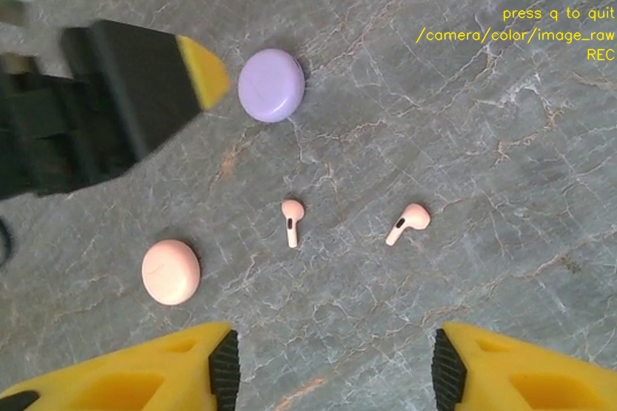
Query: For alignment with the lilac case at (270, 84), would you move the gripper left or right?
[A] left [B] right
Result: A
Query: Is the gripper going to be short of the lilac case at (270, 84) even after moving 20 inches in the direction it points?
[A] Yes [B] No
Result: B
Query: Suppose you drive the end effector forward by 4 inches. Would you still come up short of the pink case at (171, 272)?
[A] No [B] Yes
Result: B
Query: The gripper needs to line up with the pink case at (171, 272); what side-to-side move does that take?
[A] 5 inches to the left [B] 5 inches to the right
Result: A
